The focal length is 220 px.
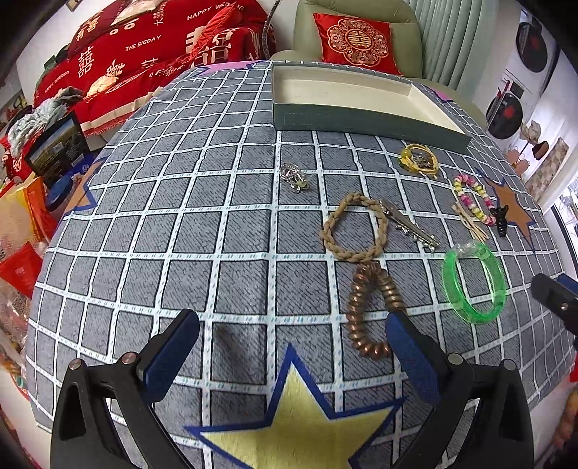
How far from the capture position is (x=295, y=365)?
0.12 meters

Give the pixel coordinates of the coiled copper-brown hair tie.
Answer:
(369, 314)

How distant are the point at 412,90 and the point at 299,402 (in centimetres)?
52.6

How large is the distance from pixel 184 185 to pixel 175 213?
0.106 ft

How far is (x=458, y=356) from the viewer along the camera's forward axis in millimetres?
61

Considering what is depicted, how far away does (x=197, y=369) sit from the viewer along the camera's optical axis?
110mm

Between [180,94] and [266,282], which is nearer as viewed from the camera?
[266,282]

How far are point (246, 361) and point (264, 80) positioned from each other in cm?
42.9

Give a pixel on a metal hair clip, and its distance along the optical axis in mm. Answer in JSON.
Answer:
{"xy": [412, 226], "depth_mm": 161}

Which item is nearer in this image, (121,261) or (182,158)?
(121,261)

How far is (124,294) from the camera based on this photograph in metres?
0.13

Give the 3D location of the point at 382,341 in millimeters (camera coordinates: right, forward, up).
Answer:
(57, 123, -59)

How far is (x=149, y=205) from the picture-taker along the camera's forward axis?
0.17 m

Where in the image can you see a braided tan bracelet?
(356, 231)

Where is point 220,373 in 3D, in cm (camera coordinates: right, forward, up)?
(-4.2, 11.0, -7.4)

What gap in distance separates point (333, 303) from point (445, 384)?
8.8cm

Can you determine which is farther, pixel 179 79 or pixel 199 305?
pixel 179 79

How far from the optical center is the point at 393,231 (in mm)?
165

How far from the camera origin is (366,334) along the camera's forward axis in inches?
4.89

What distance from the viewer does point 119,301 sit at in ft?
0.41
